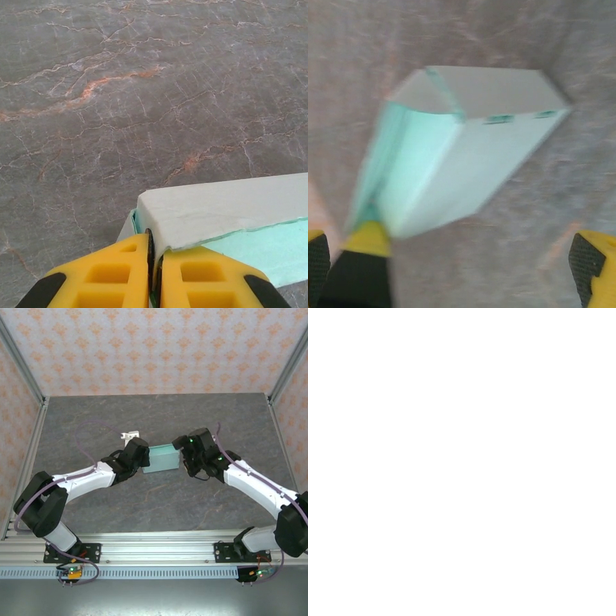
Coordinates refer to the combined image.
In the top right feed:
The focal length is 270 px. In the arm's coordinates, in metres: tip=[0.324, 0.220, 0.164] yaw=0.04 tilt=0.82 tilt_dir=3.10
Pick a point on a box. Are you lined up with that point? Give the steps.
Box: at (459, 150)
Where the gripper would land if lowered vertically: (600, 136)
Error right in the picture ~ -0.049 m
Error up in the picture ~ 0.001 m
Picture right, in the arm's axes = (cos(yaw), sin(yaw)) = (cos(0.04), sin(0.04)) = (0.999, 0.040)
Picture up, in the arm's axes = (-sin(yaw), cos(yaw)) = (-0.040, 0.999)
Move = error right * picture right + error up * picture up = -0.049 * (0.999, 0.040) + 0.001 * (-0.040, 0.999) = (-0.049, -0.001) m
Goal = tip + move = (0.324, 0.220) + (-0.049, -0.001) = (0.275, 0.219) m
Length of the move = sqrt((-0.049)**2 + (-0.001)**2) = 0.049 m
Lined up (within 0.02 m)? 0.049 >= 0.02, so no
